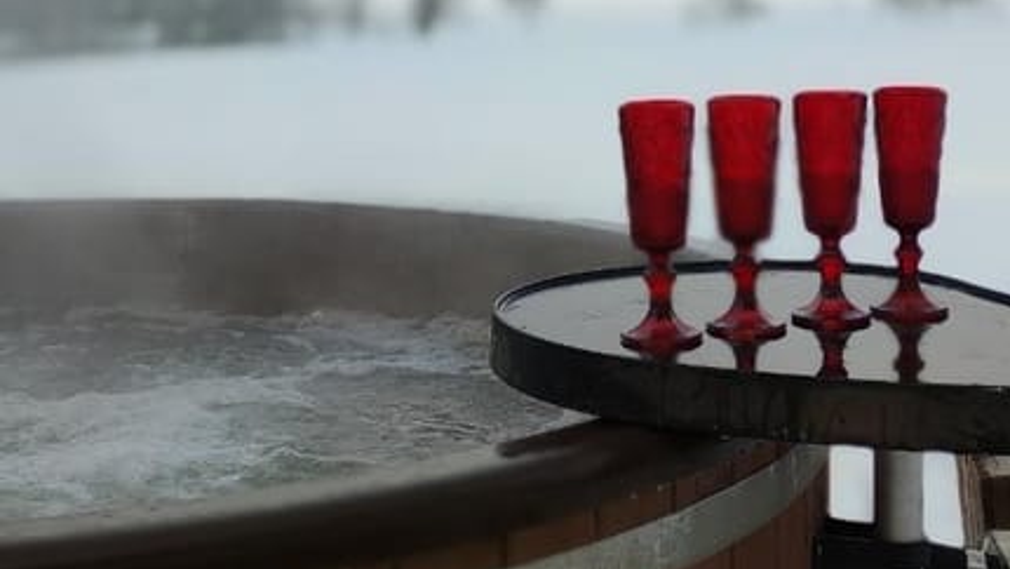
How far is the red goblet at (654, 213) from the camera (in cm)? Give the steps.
Opposite edges: (655, 100), (662, 359)
True size ≈ 24.2 cm
Size in the image = sqrt((662 - 655)^2 + (359 - 100)^2) = 259 px
Focal length ≈ 1770 px
Depth = focal length * true size / size in the image = 1770 * 24.2 / 259 = 165.4 cm
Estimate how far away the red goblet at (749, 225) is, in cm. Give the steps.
Opposite edges: (741, 94), (746, 358)
True size ≈ 24.5 cm
Size in the image = sqrt((746 - 741)^2 + (358 - 94)^2) = 264 px
Depth = focal length * true size / size in the image = 1770 * 24.5 / 264 = 164.3 cm
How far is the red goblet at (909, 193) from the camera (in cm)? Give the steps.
Opposite edges: (909, 85), (909, 332)
True size ≈ 23.8 cm
Size in the image = 332 - 85 = 247 px
Depth = focal length * true size / size in the image = 1770 * 23.8 / 247 = 170.6 cm
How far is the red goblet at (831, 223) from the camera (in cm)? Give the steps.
Opposite edges: (829, 89), (829, 341)
True size ≈ 23.8 cm
Size in the image = 341 - 89 = 252 px
Depth = focal length * true size / size in the image = 1770 * 23.8 / 252 = 167.2 cm
